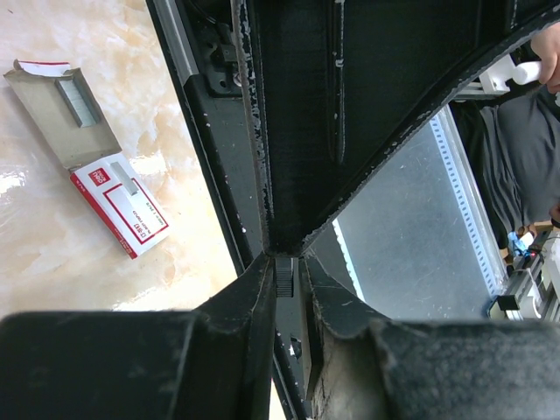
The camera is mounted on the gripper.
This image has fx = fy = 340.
Query: Distance of the surface at (363,75) relative to the surface at (291,199)? Measure in mm. Roughly is fine. Reply in plain English.
Result: The 3D distance between the surface at (291,199) and the surface at (363,75) comes to 37 millimetres.
Query: If I'm looking through this camera, how far away is the surface at (363,75)? Measure in mm. Roughly is fine. Reply in plain English.
Result: From where the picture was taken, the surface at (363,75) is about 83 millimetres away.
Query: Has the surface at (141,198) got more than 400 millimetres of space between it and the camera?
Result: No
Query: Report the point-to-point distance between the surface at (141,198) and the surface at (433,86). Measure in mm. Roughly is fine. Reply in plain English.
Result: A straight line from the surface at (141,198) to the surface at (433,86) would be 211 millimetres long.
Query: Given the surface at (45,133) and the surface at (492,22), return the one farther from the camera. Reply in plain English.
Result: Of the two, the surface at (45,133) and the surface at (492,22), the farther is the surface at (45,133).
Query: In this picture, how far from the camera is the surface at (433,86)? Measure in mm. Roughly is fine. Reply in plain English.
Result: The distance between the lens and the surface at (433,86) is 84 millimetres.
Query: How much more remote from the camera is the surface at (56,234) than the surface at (291,199)? Measure in mm. Roughly is fine. Reply in plain English.
Result: The surface at (56,234) is more remote from the camera than the surface at (291,199) by 121 millimetres.
Query: Find the distance between the surface at (492,22) and the surface at (56,234). Measure in mm. Roughly is fine. Reply in plain English.
Result: The distance separating the surface at (492,22) and the surface at (56,234) is roughly 247 millimetres.
